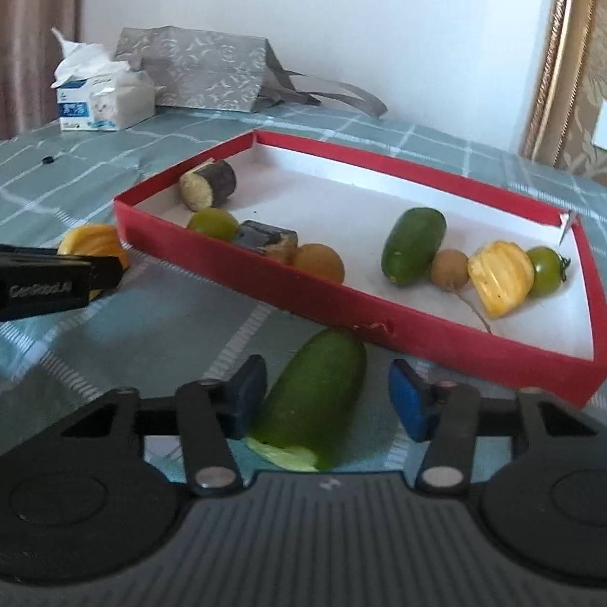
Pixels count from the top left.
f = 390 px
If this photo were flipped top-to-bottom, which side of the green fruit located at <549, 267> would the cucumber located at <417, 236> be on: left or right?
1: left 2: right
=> 1: left
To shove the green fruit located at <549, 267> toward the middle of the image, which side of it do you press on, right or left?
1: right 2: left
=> 1: right
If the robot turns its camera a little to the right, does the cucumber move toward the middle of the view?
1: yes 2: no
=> 1: yes
